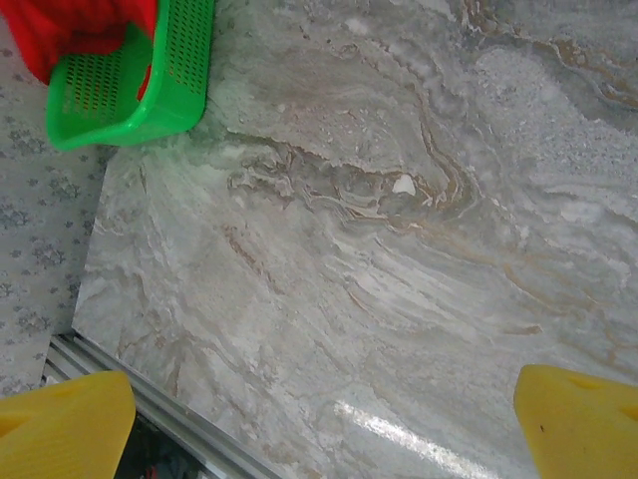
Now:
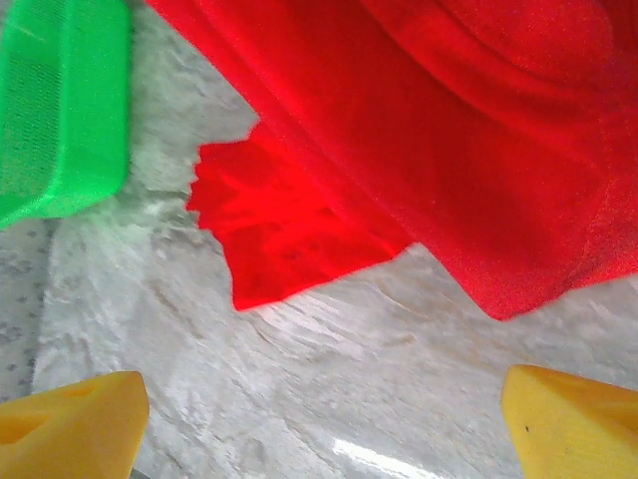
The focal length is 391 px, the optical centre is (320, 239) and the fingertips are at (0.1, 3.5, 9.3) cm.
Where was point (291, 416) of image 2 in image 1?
[380, 386]
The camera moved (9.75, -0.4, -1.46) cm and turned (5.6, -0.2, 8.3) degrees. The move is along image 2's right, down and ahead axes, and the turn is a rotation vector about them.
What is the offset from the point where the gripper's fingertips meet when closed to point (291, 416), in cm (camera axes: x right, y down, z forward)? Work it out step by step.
In image 1: (380, 386)
Lens distortion: small
With the camera's turn undone = (380, 386) rotated by (-5.6, 0.2, -8.3) degrees = (408, 420)
Disparity in x = 408 - 291 = 117 px
Pixels from centre = 408 - 320 = 88 px
Depth = (focal length * move right - pixels from centre * move ahead) / disparity = (391 * 9.75 - 88 * (-1.46)) / 117 = (3812.25 - (-128.48)) / 117 = 3940.73 / 117 = 33.7 cm
Right of the camera = (x - centre x) * depth / focal length = (291 - 320) * 33.7 / 391 = -2.5 cm
Down from the camera = (y - centre y) * depth / focal length = (416 - 239) * 33.7 / 391 = 15.3 cm
From the fingertips = (right, down, depth) - fingertips = (-2.5, 15.3, 33.7) - (0.1, 3.5, 9.3) = (-2.6, 11.8, 24.4) cm
Between the fingers? no
